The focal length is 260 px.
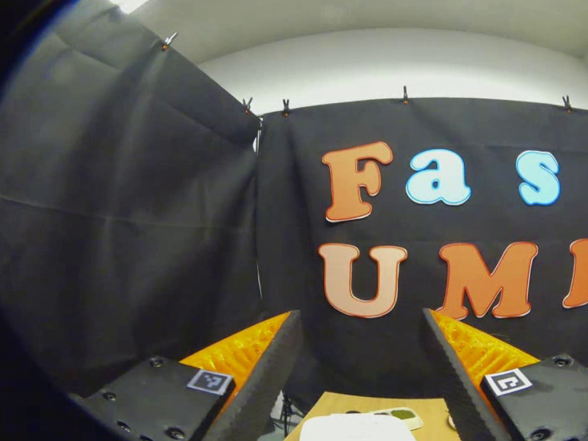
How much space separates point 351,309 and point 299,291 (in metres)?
0.234

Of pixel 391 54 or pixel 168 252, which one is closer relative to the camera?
pixel 168 252

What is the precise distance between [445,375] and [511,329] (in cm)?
85.3

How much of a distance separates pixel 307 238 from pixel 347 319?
0.375 m

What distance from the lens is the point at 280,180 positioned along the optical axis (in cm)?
108.0

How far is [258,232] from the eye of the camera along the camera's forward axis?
1.074 meters

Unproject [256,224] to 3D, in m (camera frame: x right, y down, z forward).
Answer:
(-0.159, 0.022, 1.080)

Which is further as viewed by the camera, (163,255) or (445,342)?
(163,255)

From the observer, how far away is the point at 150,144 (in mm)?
622

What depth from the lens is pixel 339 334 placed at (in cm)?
86.6

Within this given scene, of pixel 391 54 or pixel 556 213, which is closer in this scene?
pixel 556 213

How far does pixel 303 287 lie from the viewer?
0.980 m

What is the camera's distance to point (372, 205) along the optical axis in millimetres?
849

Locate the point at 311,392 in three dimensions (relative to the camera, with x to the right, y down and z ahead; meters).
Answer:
(0.015, 0.909, 0.947)

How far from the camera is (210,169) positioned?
2.910ft

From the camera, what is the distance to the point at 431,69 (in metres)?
0.997

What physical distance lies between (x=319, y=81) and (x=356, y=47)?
390 millimetres
